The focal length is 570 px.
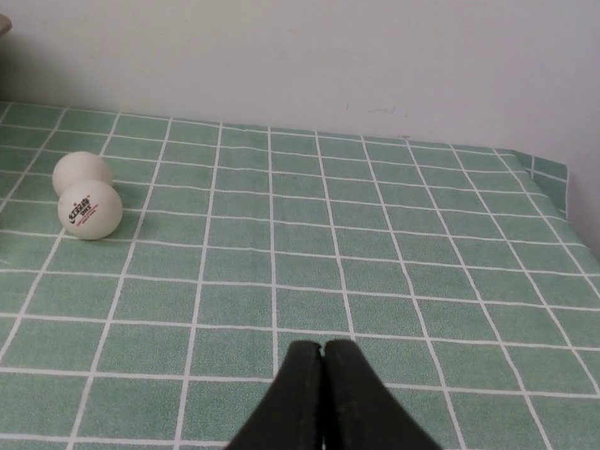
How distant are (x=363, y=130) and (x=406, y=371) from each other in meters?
0.314

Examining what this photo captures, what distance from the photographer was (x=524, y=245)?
0.452 metres

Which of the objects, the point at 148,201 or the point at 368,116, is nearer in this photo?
the point at 148,201

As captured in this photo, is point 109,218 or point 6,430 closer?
point 6,430

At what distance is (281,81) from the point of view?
0.548 m

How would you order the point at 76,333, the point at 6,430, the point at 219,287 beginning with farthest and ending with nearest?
the point at 219,287 > the point at 76,333 > the point at 6,430

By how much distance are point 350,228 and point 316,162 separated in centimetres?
10.5

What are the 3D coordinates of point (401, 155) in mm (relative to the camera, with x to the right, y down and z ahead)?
(99, -68, 559)

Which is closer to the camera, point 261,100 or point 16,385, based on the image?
point 16,385

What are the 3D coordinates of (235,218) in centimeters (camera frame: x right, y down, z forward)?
(-4.8, -0.5, 43.1)

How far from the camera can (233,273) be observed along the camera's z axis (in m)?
0.376

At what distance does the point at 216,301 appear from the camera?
35.1 cm

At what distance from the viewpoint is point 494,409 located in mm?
309

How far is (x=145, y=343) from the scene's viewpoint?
0.316m

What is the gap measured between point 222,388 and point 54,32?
0.378 m

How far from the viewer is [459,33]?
0.528m

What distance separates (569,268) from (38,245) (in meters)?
0.377

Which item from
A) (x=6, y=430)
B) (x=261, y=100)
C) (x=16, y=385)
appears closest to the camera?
(x=6, y=430)

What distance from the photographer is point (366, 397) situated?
0.089 metres

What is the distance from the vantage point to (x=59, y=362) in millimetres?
297

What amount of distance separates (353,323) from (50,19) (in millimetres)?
379

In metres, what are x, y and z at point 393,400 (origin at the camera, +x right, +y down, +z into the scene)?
(0.015, 0.027, 0.089)

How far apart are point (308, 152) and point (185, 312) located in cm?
24.4
